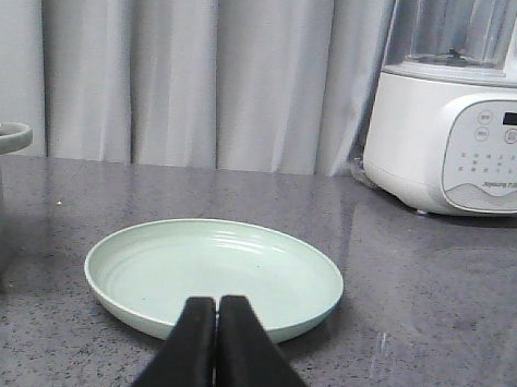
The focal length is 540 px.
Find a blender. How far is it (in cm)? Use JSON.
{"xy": [467, 131], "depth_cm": 61.0}
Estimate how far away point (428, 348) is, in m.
0.39
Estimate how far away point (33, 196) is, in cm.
63.0
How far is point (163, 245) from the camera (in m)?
0.48
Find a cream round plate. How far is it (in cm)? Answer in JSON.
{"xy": [145, 269], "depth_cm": 44.7}
